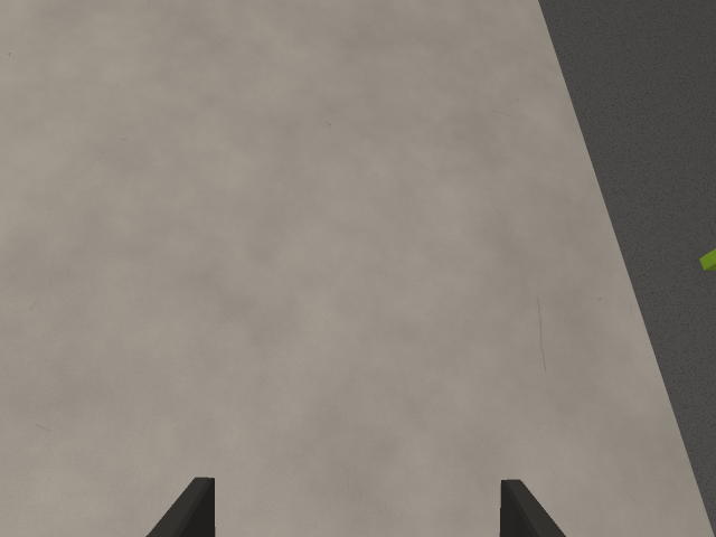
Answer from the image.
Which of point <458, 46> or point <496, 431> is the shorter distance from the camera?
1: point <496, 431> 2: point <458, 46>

1

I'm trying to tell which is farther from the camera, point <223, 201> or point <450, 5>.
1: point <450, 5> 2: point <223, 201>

1

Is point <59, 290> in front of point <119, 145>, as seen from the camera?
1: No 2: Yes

2

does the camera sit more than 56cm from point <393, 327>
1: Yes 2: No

2

